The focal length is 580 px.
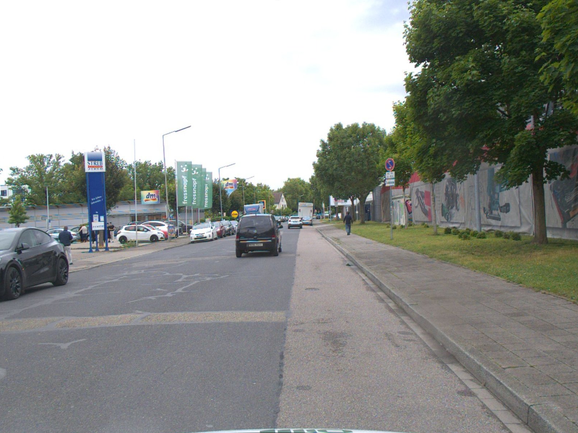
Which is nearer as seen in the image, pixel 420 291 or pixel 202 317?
pixel 202 317

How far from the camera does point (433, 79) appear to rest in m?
17.3

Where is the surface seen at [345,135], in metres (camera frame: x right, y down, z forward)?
(5.81, -7.90, 59.84)

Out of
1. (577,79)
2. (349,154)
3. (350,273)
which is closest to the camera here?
(577,79)

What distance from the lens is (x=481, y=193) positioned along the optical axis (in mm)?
29625

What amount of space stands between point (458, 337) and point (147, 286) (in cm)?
857

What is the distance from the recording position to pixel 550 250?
600 inches

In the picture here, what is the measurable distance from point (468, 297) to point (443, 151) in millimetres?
8795

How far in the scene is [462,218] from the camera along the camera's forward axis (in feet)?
110

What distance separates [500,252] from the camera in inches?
652

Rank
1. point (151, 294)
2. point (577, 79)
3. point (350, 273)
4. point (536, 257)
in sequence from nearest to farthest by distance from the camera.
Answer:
point (577, 79), point (151, 294), point (536, 257), point (350, 273)

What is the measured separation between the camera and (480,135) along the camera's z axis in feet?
52.4

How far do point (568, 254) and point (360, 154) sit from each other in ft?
148

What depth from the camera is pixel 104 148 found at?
41.4m

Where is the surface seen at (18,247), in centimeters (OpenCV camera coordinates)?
(-636, 69, 1356)

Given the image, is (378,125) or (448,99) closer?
(448,99)

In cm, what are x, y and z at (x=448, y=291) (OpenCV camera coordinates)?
(283, 125, 1039)

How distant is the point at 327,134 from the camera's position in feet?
210

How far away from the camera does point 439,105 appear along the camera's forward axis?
53.6 ft

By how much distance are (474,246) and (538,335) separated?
12754mm

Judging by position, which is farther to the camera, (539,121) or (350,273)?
(350,273)

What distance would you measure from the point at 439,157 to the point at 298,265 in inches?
209

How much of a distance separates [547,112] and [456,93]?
308 centimetres
